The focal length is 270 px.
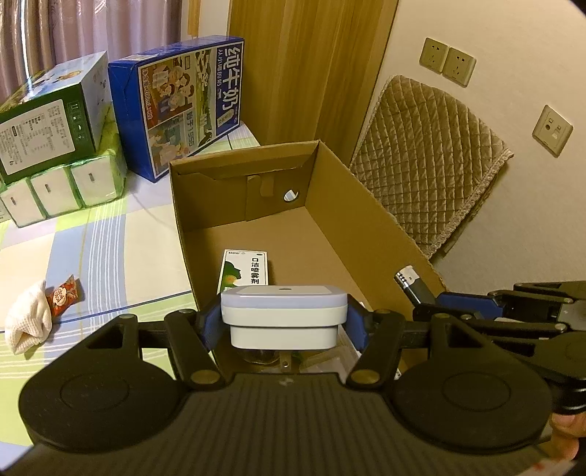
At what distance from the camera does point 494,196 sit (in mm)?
540

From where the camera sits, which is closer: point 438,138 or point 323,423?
point 323,423

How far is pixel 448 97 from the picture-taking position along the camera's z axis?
0.54 meters

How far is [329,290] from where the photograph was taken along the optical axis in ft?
0.42

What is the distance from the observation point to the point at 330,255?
0.40 metres

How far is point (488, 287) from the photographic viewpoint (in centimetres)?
60.4

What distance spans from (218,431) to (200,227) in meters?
0.38

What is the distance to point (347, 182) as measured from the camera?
0.34 meters

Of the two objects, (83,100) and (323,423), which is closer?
(323,423)

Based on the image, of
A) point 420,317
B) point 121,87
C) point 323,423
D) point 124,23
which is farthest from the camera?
point 124,23

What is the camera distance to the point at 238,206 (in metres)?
0.40

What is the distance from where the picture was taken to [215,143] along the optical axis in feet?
1.87

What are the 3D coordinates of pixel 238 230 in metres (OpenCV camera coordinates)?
(-0.072, -0.003, 0.411)

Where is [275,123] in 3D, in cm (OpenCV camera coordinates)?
(-3.0, -30.7, 73.2)

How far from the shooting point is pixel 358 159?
853 millimetres

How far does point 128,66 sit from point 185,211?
246mm

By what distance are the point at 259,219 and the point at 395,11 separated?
2.544ft

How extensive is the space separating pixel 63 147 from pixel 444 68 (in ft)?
2.83

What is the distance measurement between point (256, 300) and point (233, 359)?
0.18 m

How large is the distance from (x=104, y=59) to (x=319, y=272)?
0.59m

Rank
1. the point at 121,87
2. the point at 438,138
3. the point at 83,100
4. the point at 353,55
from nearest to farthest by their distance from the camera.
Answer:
the point at 83,100 → the point at 121,87 → the point at 438,138 → the point at 353,55

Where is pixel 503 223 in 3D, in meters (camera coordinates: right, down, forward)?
(0.552, -0.021, 0.533)

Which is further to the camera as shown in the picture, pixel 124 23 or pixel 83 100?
pixel 124 23
